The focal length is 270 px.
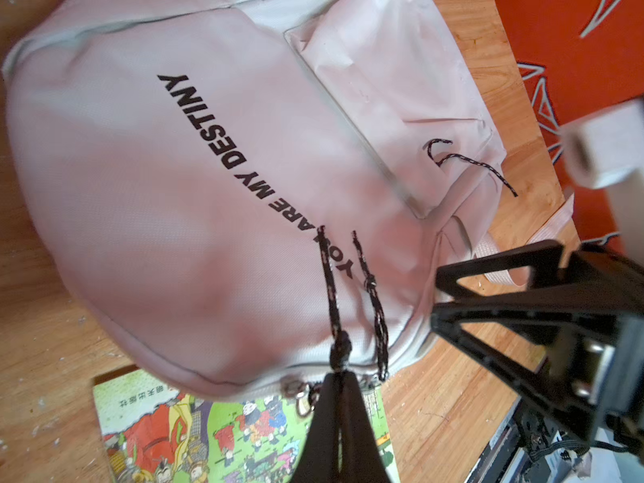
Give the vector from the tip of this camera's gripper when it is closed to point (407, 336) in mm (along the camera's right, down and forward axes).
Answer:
(48, 6, 69)

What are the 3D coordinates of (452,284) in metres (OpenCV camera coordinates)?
(0.095, 0.029, 0.191)

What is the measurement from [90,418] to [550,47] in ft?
2.455

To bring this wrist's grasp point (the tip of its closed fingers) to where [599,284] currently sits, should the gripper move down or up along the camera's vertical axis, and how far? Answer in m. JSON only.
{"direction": "up", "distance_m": 0.029}

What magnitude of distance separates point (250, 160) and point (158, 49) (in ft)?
0.276

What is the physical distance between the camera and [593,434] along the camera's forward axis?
0.115 meters

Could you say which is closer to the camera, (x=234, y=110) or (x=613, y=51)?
(x=234, y=110)

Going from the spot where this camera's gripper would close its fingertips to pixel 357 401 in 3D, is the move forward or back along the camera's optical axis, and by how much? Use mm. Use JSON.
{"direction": "back", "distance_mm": 18}

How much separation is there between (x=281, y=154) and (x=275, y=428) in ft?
0.624

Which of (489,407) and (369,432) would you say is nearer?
(369,432)

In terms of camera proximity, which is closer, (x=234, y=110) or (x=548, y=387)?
(x=548, y=387)

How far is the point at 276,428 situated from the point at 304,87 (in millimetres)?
256

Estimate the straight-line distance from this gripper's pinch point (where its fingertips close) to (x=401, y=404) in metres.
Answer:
0.213

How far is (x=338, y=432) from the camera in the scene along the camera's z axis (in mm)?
68

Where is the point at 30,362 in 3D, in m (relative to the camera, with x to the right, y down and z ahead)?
(-0.164, 0.063, 0.166)

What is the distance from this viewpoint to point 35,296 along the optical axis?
6.66 inches

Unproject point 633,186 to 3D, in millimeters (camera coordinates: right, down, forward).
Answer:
(141, -23, 113)

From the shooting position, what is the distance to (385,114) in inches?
10.01

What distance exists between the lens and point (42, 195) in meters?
0.135

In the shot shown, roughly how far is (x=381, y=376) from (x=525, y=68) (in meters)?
0.631

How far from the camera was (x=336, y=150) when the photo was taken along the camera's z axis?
232 millimetres

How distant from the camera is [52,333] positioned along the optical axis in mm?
171

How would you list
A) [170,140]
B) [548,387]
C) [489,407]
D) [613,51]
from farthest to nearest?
[613,51], [489,407], [170,140], [548,387]

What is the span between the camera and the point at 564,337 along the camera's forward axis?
123 millimetres

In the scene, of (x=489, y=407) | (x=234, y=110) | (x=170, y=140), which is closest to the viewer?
(x=170, y=140)

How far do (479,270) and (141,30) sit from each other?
0.863 feet

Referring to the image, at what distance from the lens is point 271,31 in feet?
0.748
